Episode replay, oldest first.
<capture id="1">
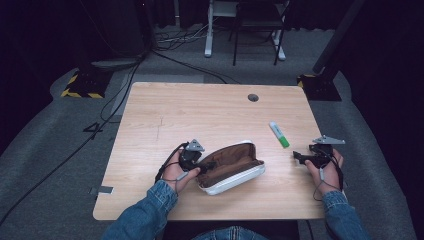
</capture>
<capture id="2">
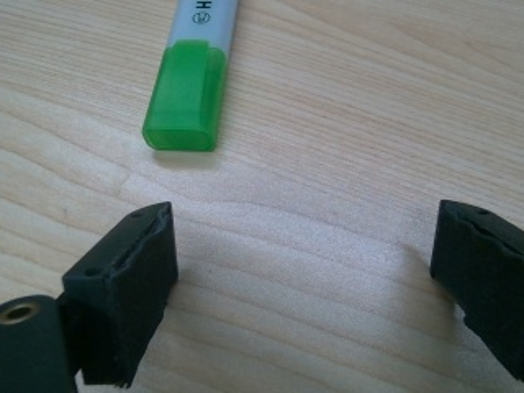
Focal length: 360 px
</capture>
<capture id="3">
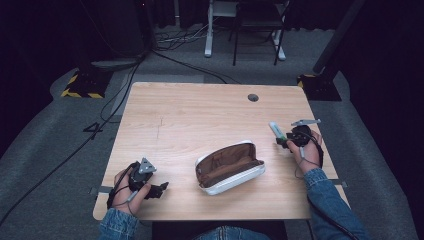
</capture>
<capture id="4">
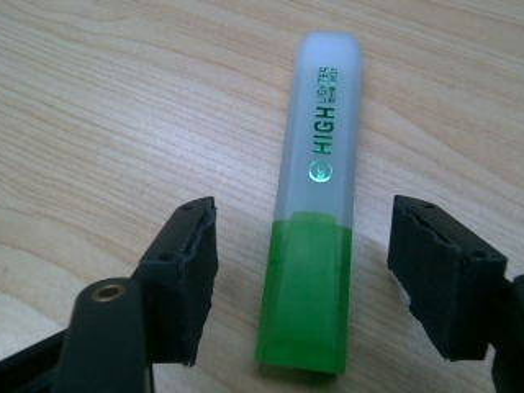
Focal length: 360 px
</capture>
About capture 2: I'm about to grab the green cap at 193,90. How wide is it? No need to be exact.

My estimate is 2 cm.

